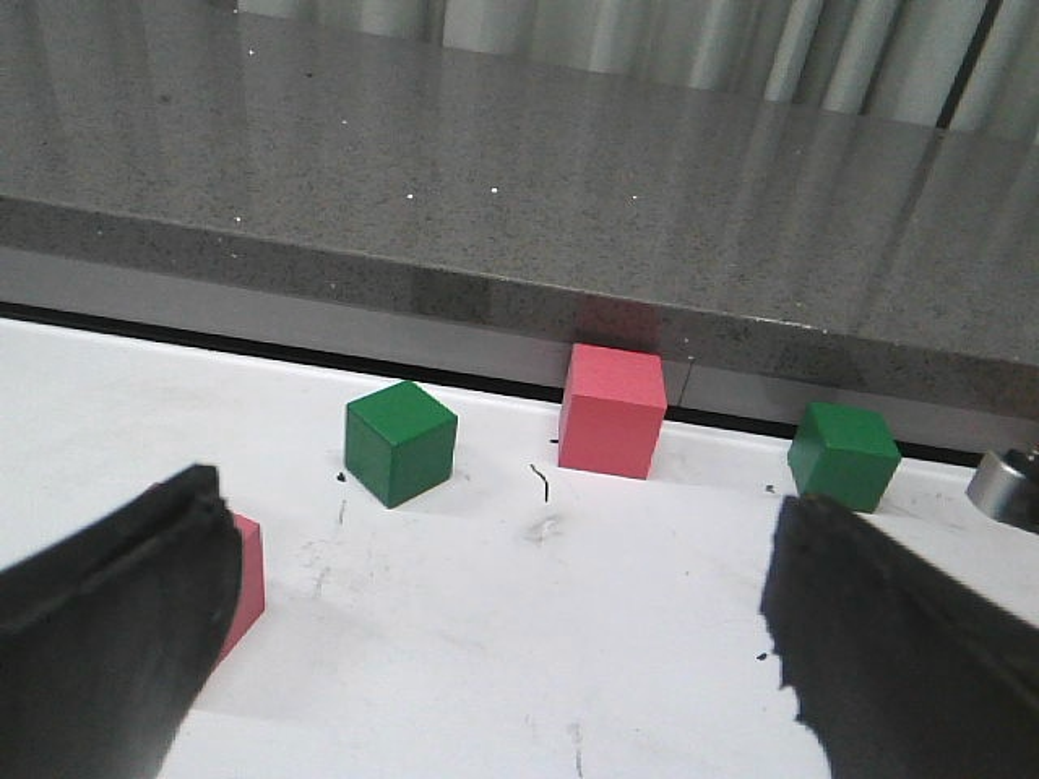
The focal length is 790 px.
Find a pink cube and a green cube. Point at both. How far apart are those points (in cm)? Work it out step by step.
Pink cube: pixel (614, 401), depth ≈ 48.6 cm
Green cube: pixel (398, 450), depth ≈ 44.5 cm
Offset in the image plane ≈ 12.8 cm
Depth offset = 48.6 - 44.5 = 4.1 cm
Total distance = √(offset in the image plane² + depth offset²) = √(12.8² + 4.1²) = 13.4 cm
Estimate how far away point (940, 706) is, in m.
0.074
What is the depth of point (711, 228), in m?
0.647
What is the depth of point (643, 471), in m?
0.515
